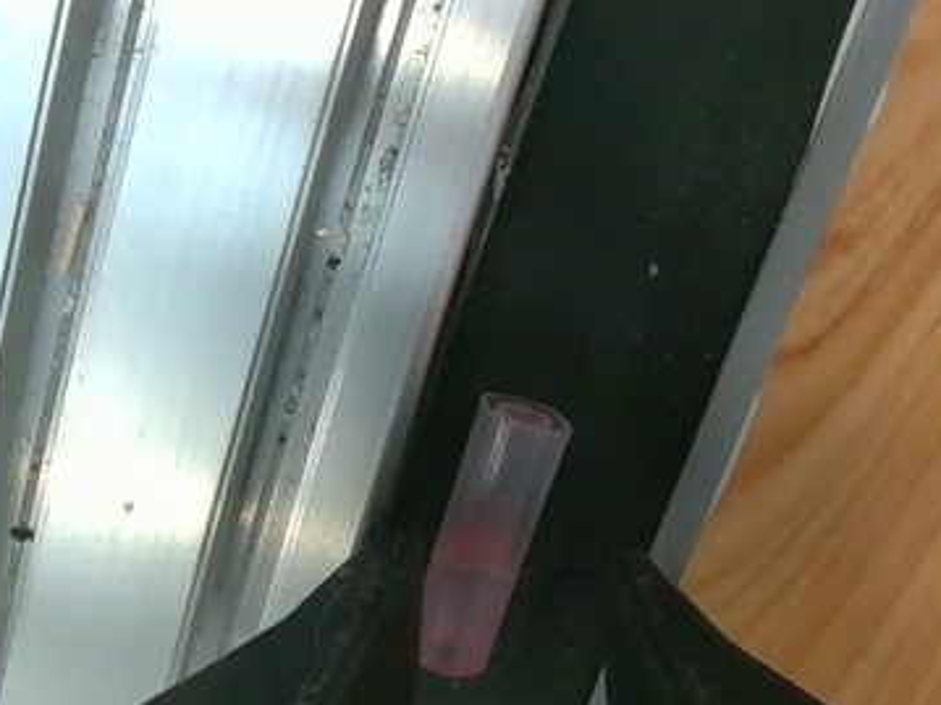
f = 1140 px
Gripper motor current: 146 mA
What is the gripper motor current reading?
146 mA
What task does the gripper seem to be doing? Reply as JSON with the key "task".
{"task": "picking up or placing a small translucent tube-shaped object on the dark strip"}
will need to grip the pink-tinted translucent pen cap at pixel (491, 535), how wide is it
0.012 metres.
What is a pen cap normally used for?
covering a pen's tip
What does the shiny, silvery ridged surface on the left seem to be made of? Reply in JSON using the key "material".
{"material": "metal"}
Compute the real length of the pink-tinted translucent pen cap at pixel (491, 535).
0.040 metres.
